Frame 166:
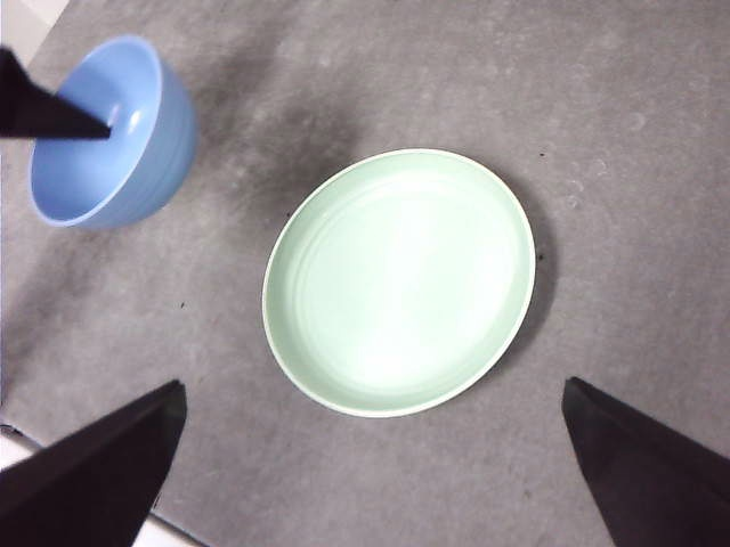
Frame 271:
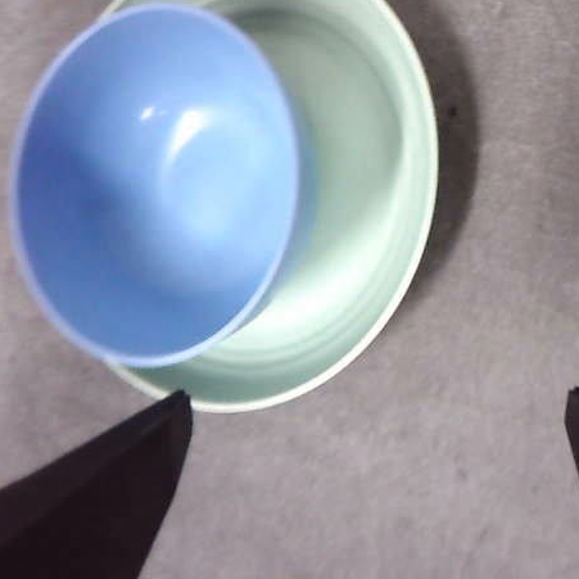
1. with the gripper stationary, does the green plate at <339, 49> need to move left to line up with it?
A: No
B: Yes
A: No
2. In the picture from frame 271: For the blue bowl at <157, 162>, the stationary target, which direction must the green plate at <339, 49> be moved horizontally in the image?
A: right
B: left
B: left
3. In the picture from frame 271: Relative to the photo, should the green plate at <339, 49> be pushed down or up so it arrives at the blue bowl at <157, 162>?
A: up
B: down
B: down
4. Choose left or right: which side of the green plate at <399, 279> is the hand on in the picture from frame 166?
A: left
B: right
A: left
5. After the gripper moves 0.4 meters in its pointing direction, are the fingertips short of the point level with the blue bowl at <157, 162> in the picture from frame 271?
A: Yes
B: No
B: No
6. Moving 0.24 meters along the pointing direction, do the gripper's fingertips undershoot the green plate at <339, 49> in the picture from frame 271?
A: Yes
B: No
B: No
